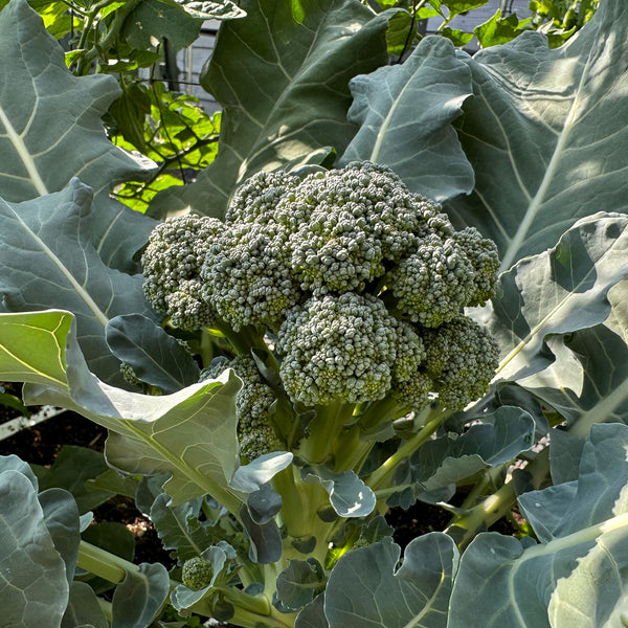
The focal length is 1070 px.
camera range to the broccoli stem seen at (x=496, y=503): 507mm.
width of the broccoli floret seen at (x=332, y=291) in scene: 148mm.
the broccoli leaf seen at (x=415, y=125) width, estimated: 71mm.
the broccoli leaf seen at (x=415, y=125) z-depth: 520mm.
